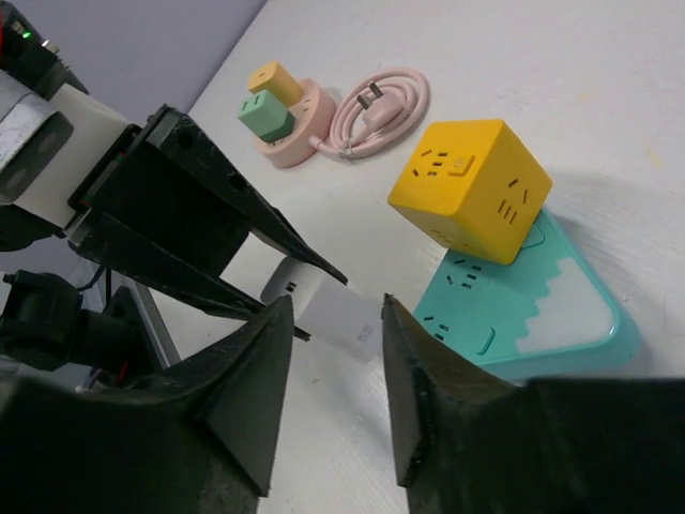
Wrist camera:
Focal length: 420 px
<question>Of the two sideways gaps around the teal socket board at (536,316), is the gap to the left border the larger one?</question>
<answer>Yes.</answer>
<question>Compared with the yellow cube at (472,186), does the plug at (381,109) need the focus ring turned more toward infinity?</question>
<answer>Yes.</answer>
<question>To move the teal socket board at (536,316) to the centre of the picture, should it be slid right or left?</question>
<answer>Left.</answer>
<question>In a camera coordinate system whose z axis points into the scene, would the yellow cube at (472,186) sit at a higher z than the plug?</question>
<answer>No.</answer>
